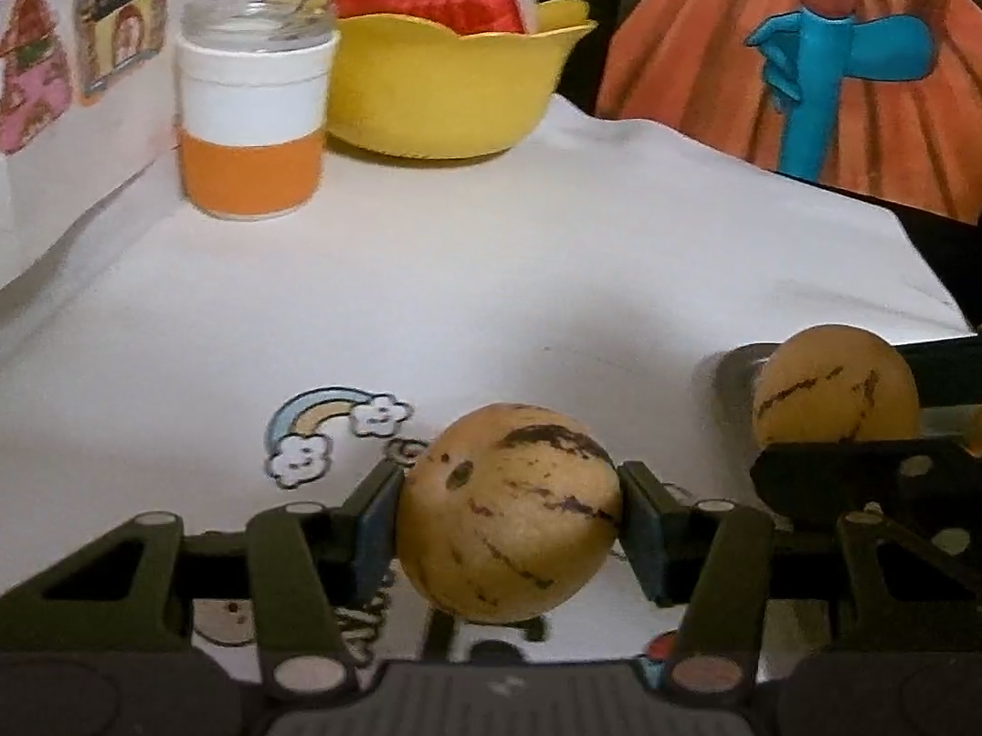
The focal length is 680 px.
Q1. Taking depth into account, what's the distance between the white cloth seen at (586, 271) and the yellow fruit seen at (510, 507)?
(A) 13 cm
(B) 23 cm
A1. B

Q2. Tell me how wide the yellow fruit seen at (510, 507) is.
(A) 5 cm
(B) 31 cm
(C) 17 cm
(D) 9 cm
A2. A

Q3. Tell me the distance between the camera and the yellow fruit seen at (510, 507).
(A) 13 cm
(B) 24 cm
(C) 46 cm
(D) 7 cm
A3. A

